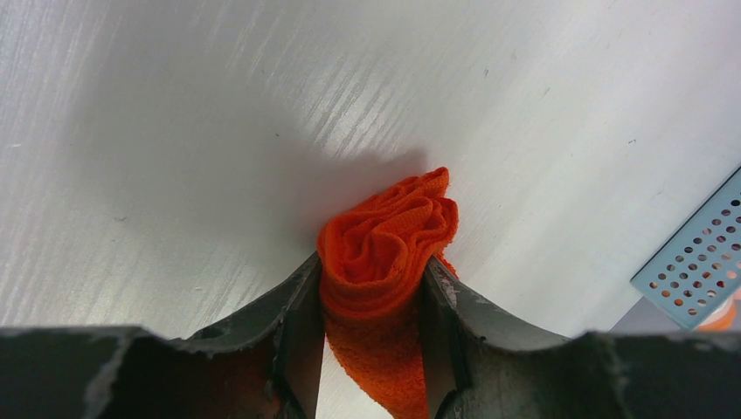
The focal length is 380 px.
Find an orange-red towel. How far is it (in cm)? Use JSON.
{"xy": [379, 240], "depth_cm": 12.4}
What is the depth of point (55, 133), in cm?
8.1
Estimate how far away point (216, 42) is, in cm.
8.7
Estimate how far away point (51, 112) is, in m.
0.079
